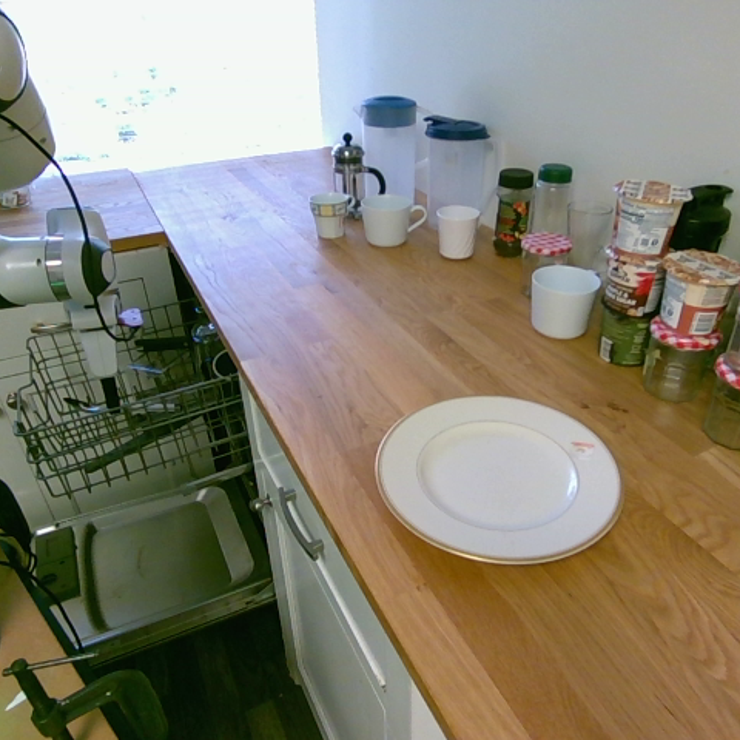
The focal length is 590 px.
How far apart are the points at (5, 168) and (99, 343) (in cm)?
31.5
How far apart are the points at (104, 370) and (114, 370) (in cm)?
1.6
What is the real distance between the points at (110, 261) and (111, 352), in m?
0.142
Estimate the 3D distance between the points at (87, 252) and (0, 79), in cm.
35.8
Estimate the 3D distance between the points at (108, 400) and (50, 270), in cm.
28.5
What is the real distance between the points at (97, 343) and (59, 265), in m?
0.138
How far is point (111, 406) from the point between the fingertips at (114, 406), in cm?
1.1
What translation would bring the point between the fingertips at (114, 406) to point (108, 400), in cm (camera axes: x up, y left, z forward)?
1.2, 0.1, -1.9
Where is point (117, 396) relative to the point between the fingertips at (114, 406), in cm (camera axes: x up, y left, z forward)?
1.7, -1.3, -1.5
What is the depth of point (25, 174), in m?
0.689
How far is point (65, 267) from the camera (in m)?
0.835
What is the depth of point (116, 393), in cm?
104.1
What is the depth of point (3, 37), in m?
0.508
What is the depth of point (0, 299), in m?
0.838
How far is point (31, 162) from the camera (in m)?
0.681
